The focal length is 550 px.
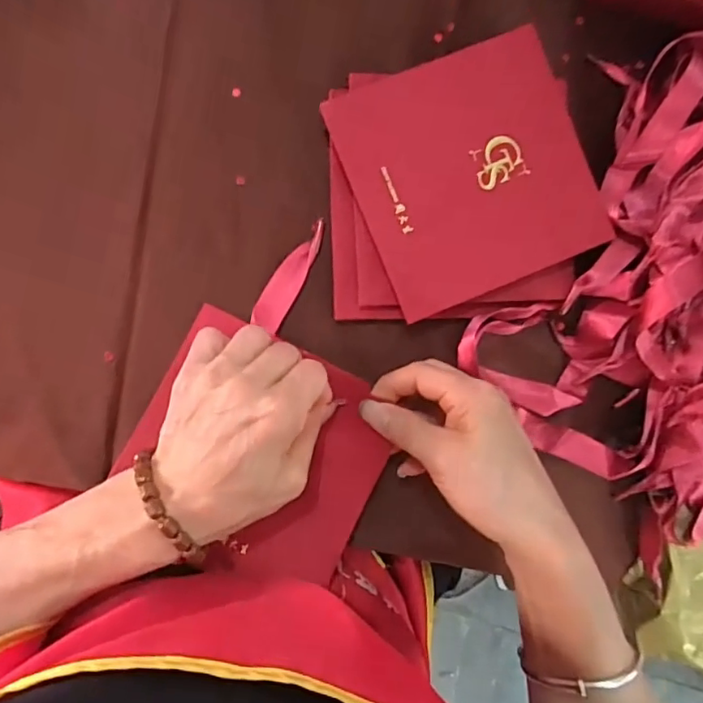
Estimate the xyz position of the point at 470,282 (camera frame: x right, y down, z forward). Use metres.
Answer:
(0.071, -0.042, 0.330)

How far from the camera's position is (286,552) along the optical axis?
0.32m

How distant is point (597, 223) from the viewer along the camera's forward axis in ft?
1.09

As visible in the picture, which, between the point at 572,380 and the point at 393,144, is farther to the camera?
the point at 572,380

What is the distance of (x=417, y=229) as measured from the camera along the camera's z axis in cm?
32.9

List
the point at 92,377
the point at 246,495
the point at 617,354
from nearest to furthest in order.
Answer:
the point at 246,495, the point at 92,377, the point at 617,354

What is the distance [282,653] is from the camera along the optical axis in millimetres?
203

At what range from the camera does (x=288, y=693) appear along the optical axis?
18.3 cm

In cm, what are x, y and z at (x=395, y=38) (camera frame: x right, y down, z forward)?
(2.8, -19.8, 34.8)

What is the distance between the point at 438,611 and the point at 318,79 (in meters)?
0.89

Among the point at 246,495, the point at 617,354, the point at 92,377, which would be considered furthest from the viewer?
the point at 617,354

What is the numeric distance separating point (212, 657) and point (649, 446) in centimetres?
29.7

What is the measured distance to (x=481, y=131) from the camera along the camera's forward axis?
0.33 metres

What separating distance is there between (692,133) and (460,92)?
0.15 meters

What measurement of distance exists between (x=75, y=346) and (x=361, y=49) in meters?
0.25

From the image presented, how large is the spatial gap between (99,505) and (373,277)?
19.2 centimetres

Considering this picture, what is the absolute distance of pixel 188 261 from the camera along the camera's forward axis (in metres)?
0.33

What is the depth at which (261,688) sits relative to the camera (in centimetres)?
18.2

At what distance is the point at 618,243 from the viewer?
339 millimetres

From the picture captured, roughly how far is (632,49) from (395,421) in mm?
300

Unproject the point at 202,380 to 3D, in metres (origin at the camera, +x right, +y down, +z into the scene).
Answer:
(-0.072, 0.014, 0.265)

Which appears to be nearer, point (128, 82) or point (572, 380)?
point (128, 82)

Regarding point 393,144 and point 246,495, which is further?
point 393,144
